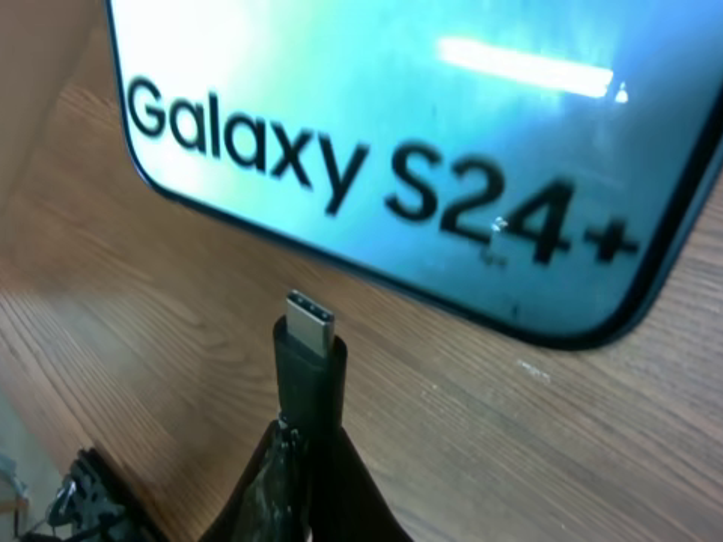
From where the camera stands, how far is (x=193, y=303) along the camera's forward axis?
529 mm

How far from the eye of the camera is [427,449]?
1.325ft

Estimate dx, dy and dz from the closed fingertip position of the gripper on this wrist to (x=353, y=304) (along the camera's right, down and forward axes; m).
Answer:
(0.000, -0.003, 0.359)

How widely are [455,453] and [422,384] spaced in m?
0.06

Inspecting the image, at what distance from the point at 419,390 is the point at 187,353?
0.26 meters

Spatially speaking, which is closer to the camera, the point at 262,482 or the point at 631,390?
the point at 262,482

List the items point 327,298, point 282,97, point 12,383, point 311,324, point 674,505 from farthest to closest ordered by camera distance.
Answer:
point 12,383, point 327,298, point 674,505, point 311,324, point 282,97

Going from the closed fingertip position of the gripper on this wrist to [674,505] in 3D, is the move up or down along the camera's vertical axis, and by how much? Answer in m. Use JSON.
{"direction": "down", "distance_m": 0.119}

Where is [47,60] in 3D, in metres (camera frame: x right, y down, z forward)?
(-0.476, -0.319, 0.695)

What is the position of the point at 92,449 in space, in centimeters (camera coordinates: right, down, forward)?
(-31.7, 21.1, 54.8)

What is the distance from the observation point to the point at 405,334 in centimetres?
42.9

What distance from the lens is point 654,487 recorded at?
342mm

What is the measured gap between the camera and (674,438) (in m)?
0.34

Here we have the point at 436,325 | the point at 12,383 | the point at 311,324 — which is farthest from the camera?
the point at 12,383

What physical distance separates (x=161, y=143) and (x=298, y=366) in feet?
0.14

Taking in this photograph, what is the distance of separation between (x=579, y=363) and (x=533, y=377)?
33 mm

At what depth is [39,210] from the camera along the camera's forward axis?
2.233 ft

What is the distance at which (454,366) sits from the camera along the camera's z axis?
16.04 inches

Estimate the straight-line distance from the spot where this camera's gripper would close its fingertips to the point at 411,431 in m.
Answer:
0.34

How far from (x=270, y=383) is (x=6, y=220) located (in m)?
0.56

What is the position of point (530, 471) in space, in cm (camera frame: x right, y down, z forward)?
(12.4, 14.9, 37.2)

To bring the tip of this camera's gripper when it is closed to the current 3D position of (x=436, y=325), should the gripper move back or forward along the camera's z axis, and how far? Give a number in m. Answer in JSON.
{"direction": "forward", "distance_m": 0.325}

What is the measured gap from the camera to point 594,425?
1.187 ft

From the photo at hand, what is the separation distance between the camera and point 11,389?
632 millimetres

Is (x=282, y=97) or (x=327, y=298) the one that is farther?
(x=327, y=298)

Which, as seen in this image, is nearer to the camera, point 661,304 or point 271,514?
point 271,514

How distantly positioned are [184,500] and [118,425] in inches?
5.00
